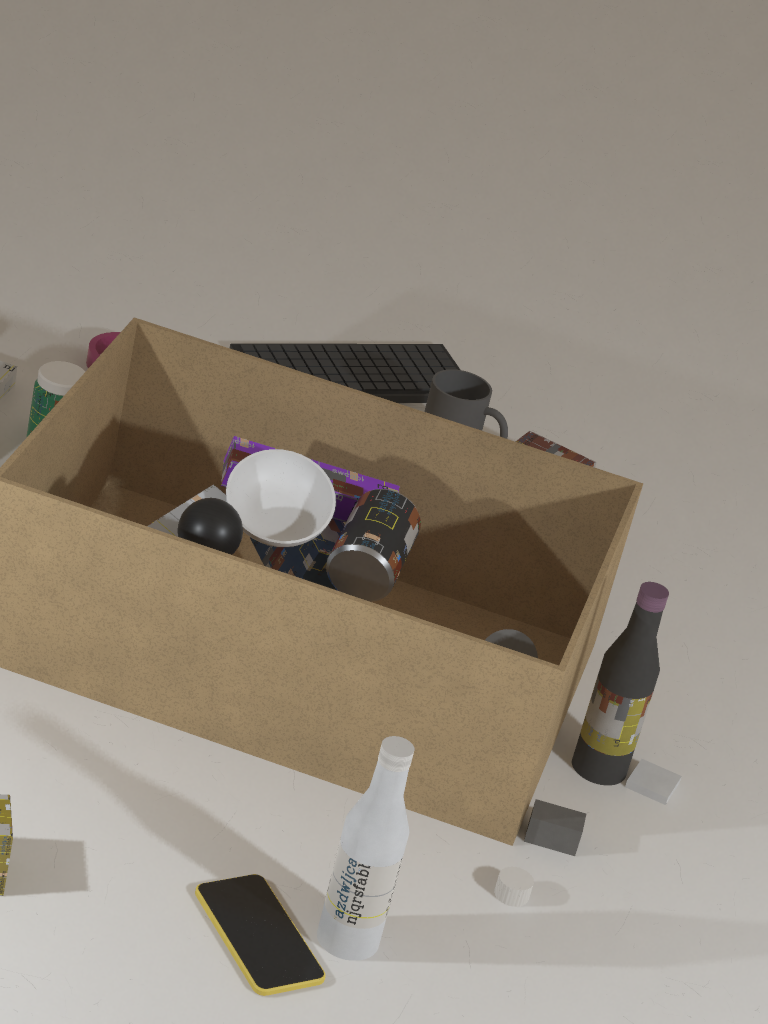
> How far is it from the bowl located at (281, 497) over to the point at (605, 314) in feet? No need to be exact.
3 ft.
> How far is it from the point at (713, 596) over to the phone located at (260, 934) in feet? No need to be exact.
3 ft.
> How far is it from the point at (36, 113) over to the point at (267, 700) in feet? No need to be exact.
5 ft.
> Next: the point at (36, 113) or the bowl located at (281, 497), which is closer to the camera?
The bowl located at (281, 497).
> How far back from the lens is the phone located at (260, 934) in feet? No need to be exact.
8 ft.
> When you look at this picture and think about how far things are from the camera, which would you say is nearer, the bottle located at (622, 693) or the point at (713, 596)?
The bottle located at (622, 693).
> Is the point at (388, 385) less than 6 ft away from where the picture was taken? Yes or no?
No.
